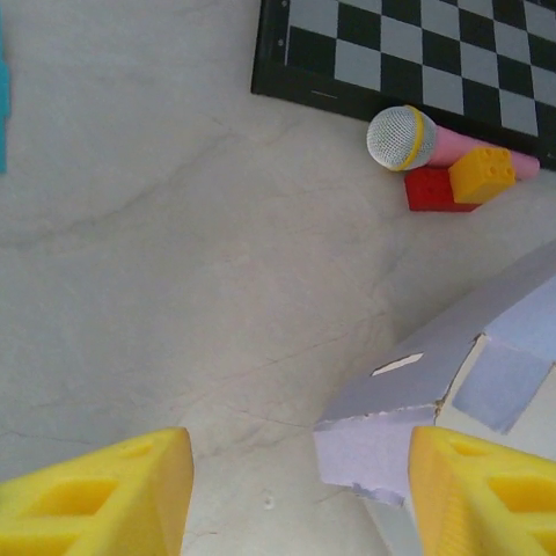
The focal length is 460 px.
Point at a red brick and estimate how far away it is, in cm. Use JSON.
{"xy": [437, 191], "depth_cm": 38.3}
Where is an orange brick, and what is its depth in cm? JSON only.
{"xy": [483, 174], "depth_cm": 35.4}
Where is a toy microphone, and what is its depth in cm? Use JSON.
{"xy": [408, 139], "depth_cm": 35.5}
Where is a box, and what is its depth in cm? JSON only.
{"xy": [379, 445], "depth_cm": 19.4}
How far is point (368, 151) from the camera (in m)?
0.398
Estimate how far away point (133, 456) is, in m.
0.077
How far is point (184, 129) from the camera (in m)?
0.351
